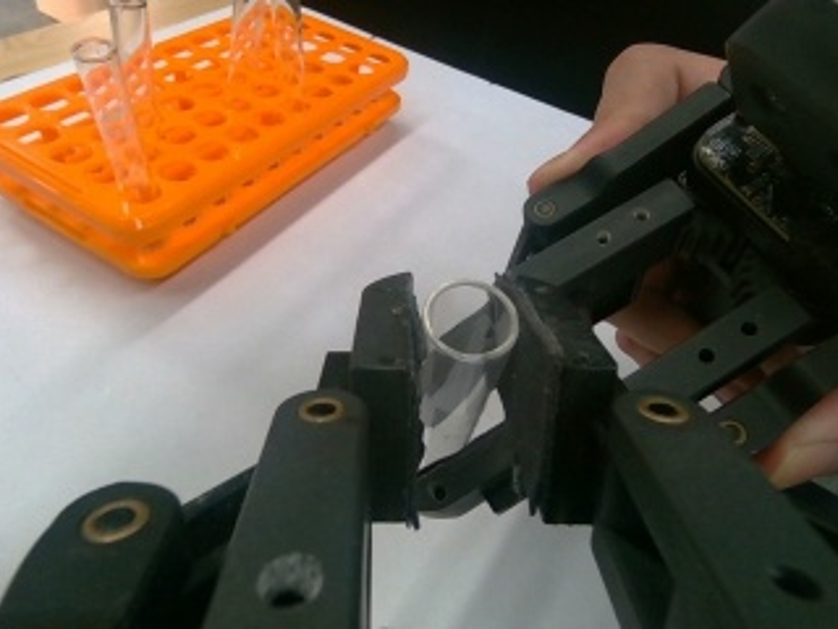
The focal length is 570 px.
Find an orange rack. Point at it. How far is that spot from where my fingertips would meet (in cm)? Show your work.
Where the fingertips would meet: at (448, 324), depth ≈ 11.2 cm
Orange rack: at (250, 132), depth ≈ 30.3 cm
Ahead = object depth − fingertip depth = 30.3 − 11.2 = 19.1 cm
Right of the fingertips ≈ -8.9 cm
Down from the fingertips ≈ -9.9 cm
Distance = √(ahead² + right² + down²) = √(19.1² + (-8.9)² + (-9.9)²) = 23.3 cm
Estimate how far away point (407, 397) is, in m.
0.08
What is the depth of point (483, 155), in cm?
40.5
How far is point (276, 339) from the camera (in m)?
0.27
